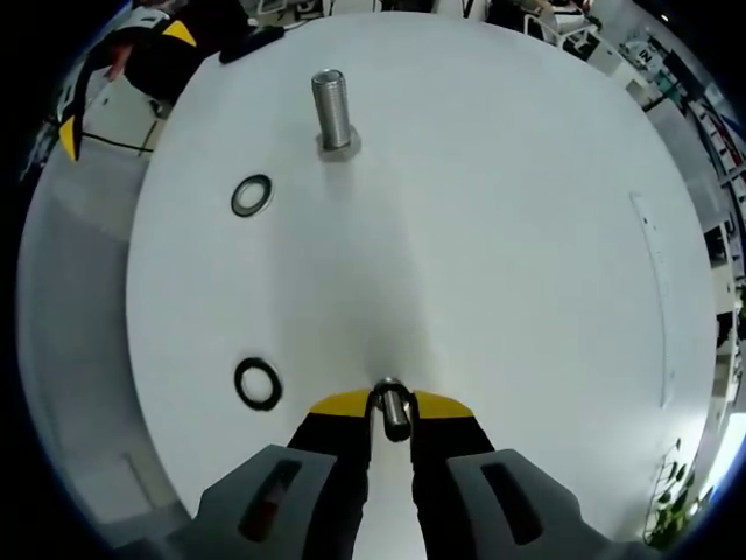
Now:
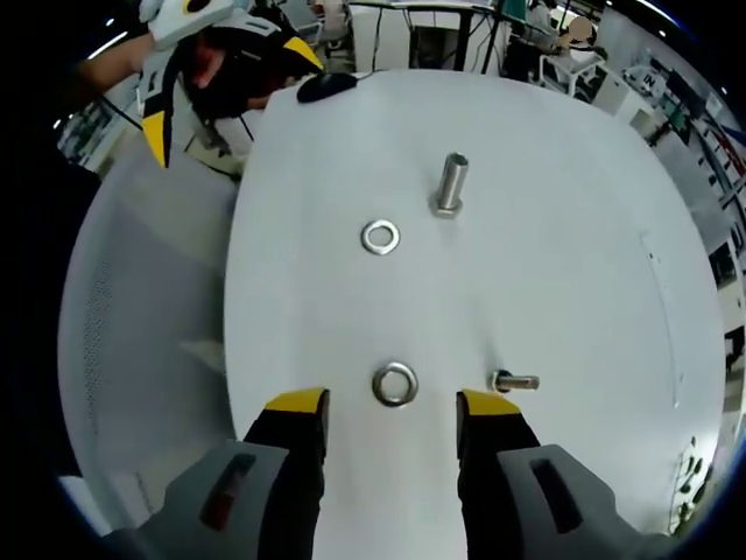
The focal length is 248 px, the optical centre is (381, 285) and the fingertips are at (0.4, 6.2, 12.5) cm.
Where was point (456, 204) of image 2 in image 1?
[347, 140]
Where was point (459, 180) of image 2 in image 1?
[340, 105]
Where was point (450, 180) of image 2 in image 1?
[327, 105]
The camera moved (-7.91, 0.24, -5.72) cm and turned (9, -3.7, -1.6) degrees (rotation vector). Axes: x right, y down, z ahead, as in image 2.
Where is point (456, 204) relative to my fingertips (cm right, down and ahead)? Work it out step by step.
Match in image 1: (347, 140)
Lens distortion: too large to triangulate
Depth ≈ 21.6 cm
Right of the camera ≈ 7.0 cm
Down from the camera ≈ -7.6 cm
Offset = (right, down, depth) − fingertips = (7.0, -7.6, 21.6) − (0.4, 6.2, 12.5) = (6.6, -13.8, 9.1) cm
Between the fingers? no
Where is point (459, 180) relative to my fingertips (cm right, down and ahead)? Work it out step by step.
Match in image 1: (340, 105)
Lens distortion: too large to triangulate
Depth ≈ 18.4 cm
Right of the camera ≈ 6.5 cm
Down from the camera ≈ -8.7 cm
Offset = (right, down, depth) − fingertips = (6.5, -8.7, 18.4) − (0.4, 6.2, 12.5) = (6.1, -14.9, 5.9) cm
Between the fingers? no
